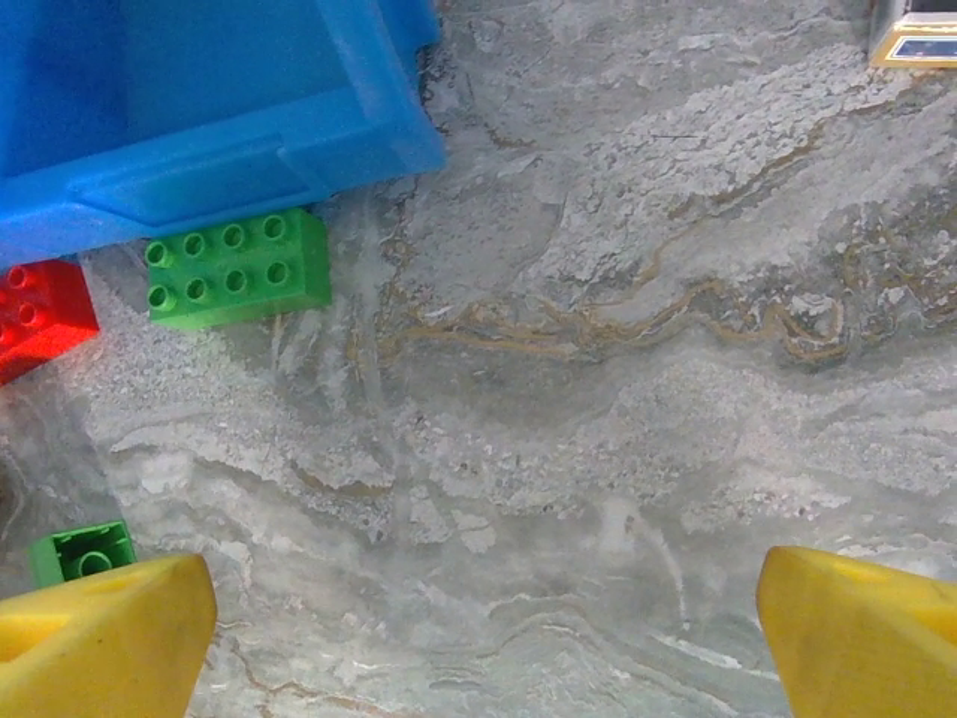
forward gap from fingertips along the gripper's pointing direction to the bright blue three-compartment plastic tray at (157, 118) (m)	0.190
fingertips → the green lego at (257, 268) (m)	0.150
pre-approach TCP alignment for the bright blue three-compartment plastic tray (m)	left by 0.134 and up by 0.060
